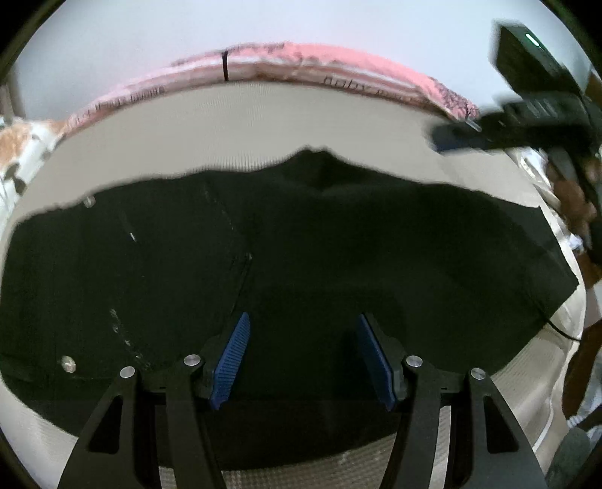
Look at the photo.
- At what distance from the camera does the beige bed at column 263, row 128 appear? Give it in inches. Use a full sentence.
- The depth of the beige bed at column 263, row 128 is 10.0 inches.
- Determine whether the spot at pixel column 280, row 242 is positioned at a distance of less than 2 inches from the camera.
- no
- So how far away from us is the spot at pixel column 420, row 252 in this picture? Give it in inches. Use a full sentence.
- In this image, the depth of the spot at pixel column 420, row 252 is roughly 6.3 inches.
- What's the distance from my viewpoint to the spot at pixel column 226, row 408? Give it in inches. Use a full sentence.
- The spot at pixel column 226, row 408 is at a depth of 3.8 inches.
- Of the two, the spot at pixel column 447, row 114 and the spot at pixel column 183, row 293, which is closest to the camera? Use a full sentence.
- Of the spot at pixel column 447, row 114 and the spot at pixel column 183, row 293, the lower depth value goes to the spot at pixel column 183, row 293.
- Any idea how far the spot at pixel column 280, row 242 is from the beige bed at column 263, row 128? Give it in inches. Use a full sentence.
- The estimated distance from the beige bed at column 263, row 128 to the spot at pixel column 280, row 242 is 7.3 inches.
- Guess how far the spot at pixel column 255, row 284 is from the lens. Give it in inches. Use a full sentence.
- The spot at pixel column 255, row 284 has a depth from the camera of 5.2 inches.
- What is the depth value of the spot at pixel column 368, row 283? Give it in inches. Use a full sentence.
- In camera coordinates, the spot at pixel column 368, row 283 has a depth of 5.7 inches.
